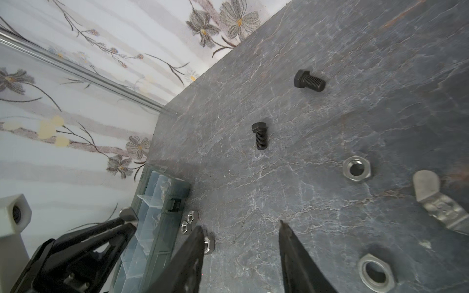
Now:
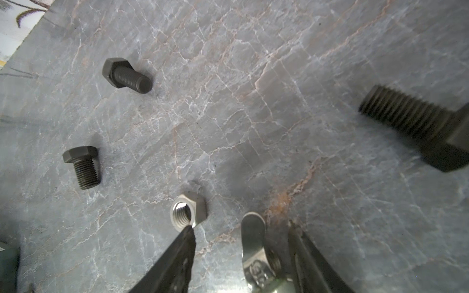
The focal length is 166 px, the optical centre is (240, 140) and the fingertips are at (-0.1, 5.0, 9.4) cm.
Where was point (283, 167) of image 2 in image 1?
[468, 145]
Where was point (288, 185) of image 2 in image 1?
out of view
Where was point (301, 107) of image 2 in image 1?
out of view
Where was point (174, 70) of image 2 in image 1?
[348, 77]
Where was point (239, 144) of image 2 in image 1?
[416, 126]
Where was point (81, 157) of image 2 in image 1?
[261, 128]
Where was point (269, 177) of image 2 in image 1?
[450, 152]
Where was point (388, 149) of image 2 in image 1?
out of view
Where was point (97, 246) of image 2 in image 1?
[257, 188]
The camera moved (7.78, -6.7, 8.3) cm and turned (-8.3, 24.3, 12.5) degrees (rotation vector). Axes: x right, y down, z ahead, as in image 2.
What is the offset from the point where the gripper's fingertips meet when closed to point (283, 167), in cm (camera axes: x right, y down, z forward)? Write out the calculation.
In image 1: (468, 145)
Lens distortion: small
Corrected for the turn = (468, 145) rotated by (8.3, -24.3, -12.5) degrees = (332, 95)
Parallax in y = 95 - 167 = -72 px
Pixels from centre = 95 - 140 = -45 px
Depth = (focal length * move down - pixels from centre * move ahead) / parallax = (166 * (-6.7) - (-45) * 8.3) / (-72) = (-1112.2 - (-373.5)) / (-72) = -738.7 / (-72) = 10.3 cm
Right of the camera = (x - centre x) * depth / focal length = (283 - 240) * 10.3 / 166 = 2.7 cm
Down from the camera = (y - centre y) * depth / focal length = (167 - 140) * 10.3 / 166 = 1.7 cm
Offset = (right, down, depth) - fingertips = (2.7, 1.7, 10.3) - (-0.1, 5.0, 9.4) = (2.8, -3.3, 0.9) cm
If I closed now, would that point be between the fingertips? no
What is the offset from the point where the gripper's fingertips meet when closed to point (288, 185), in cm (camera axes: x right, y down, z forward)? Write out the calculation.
In image 1: out of view, so can't triangulate
Depth ~ 10.1 cm
Right of the camera = (x - centre x) * depth / focal length = (288 - 240) * 10.1 / 166 = 2.9 cm
Down from the camera = (y - centre y) * depth / focal length = (185 - 140) * 10.1 / 166 = 2.7 cm
Offset = (right, down, depth) - fingertips = (2.9, 2.7, 10.1) - (-0.1, 5.0, 9.4) = (3.0, -2.3, 0.7) cm
If I closed now, would that point be between the fingertips? no
